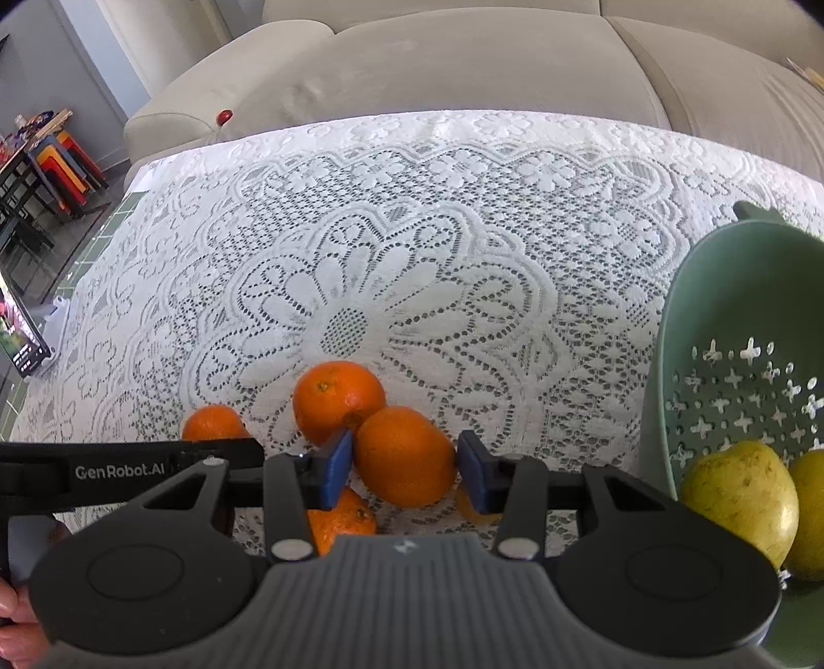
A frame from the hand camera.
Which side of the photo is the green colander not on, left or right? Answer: left
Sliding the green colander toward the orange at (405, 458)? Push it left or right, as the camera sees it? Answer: left
